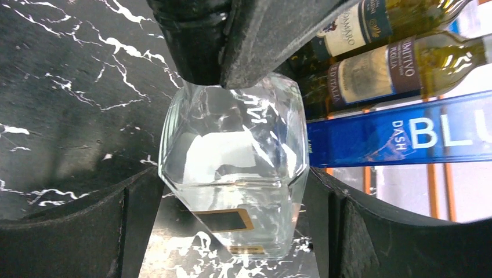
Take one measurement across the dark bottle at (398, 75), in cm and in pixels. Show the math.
Physical span ≈ 6.4 cm
Opposite edges: (391, 43), (404, 97)
Span in the image = √((404 − 391)² + (97 − 43)²) = 56 px
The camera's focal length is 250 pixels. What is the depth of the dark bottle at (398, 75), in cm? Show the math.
Distance = focal length × physical span / span in the image = 250 × 6.4 / 56 = 28.6 cm
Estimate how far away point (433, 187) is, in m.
0.418
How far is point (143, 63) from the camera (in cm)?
23.2
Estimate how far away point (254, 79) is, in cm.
7.7
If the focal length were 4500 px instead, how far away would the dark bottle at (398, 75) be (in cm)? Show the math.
Distance = focal length × physical span / span in the image = 4500 × 6.4 / 56 = 514.3 cm
